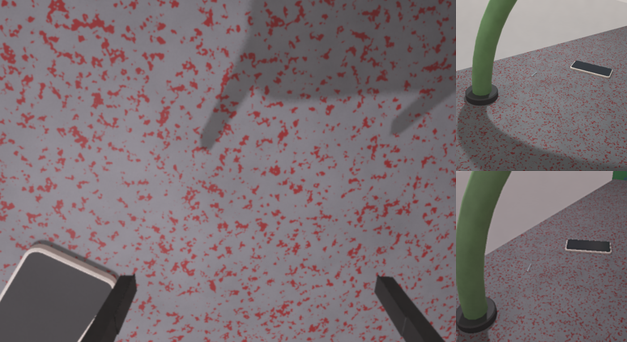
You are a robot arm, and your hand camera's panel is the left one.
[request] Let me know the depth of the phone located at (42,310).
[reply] around 23.6 cm
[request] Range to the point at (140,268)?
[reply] around 24.3 cm
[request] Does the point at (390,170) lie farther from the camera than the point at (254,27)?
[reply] yep
